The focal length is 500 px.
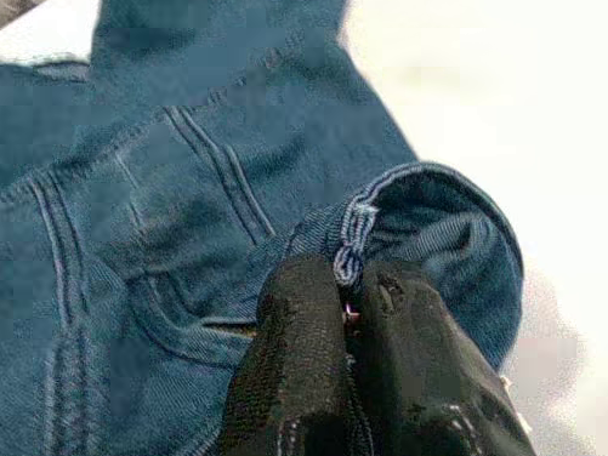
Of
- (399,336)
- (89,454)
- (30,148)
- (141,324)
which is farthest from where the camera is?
(30,148)

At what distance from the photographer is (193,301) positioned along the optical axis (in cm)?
13.6

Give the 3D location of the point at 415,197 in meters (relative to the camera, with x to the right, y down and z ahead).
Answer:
(0.025, -0.007, 0.112)

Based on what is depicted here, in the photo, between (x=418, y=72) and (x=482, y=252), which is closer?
(x=482, y=252)

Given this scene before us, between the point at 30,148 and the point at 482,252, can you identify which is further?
the point at 30,148

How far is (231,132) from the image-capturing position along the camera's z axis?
190mm

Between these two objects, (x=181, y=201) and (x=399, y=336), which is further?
(x=181, y=201)

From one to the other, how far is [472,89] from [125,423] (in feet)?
0.55

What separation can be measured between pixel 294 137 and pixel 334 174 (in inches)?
0.95

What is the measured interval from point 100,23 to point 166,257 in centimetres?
19.1

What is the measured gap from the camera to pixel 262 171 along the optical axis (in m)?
0.17

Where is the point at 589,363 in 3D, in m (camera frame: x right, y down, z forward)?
(0.067, 0.032, 0.114)

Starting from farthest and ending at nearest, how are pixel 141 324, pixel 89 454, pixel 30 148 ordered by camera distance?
1. pixel 30 148
2. pixel 141 324
3. pixel 89 454

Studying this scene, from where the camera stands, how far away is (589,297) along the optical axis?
123 millimetres

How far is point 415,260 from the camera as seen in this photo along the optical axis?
106mm

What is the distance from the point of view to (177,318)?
13.0 centimetres

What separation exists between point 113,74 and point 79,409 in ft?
0.65

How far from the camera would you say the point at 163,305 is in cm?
13.3

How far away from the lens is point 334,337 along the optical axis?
68mm

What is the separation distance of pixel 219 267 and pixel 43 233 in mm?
73

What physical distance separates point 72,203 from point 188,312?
8.0 centimetres

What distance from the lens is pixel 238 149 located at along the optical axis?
18.0 centimetres

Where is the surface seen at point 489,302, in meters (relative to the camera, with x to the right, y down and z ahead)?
(0.043, 0.017, 0.113)
